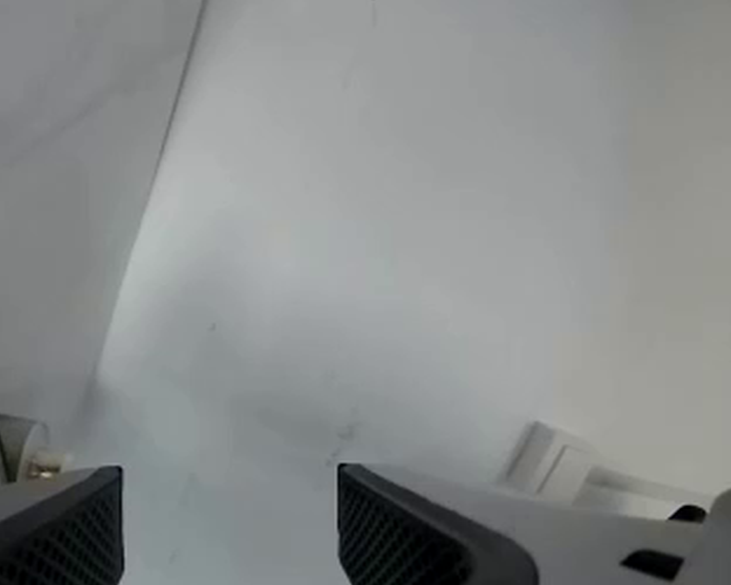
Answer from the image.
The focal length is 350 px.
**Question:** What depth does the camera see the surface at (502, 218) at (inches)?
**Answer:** 16.3

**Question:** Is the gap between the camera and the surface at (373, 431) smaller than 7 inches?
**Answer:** No

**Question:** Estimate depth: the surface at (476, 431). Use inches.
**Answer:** 16.7

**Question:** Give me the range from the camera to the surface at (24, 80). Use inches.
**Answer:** 5.1

